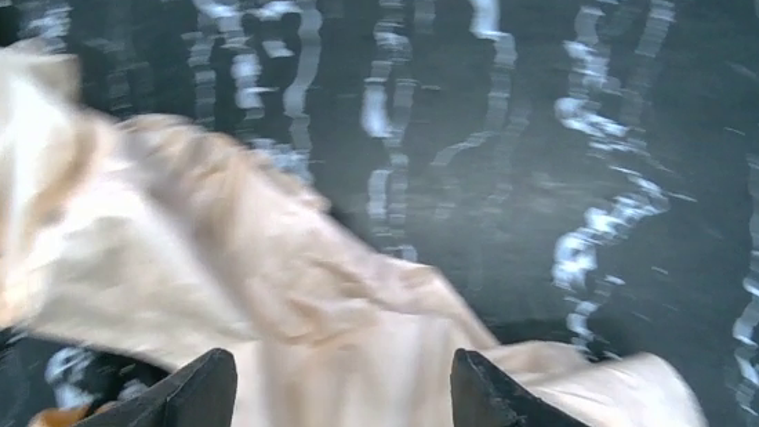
Input: does the gripper need to shift right to line up with the fabric near (119, 236)
A. No
B. Yes
Output: A
Input: 10 centimeters forward along the gripper axis — would that still leave it short of the fabric near (119, 236)?
A. Yes
B. No
Output: B
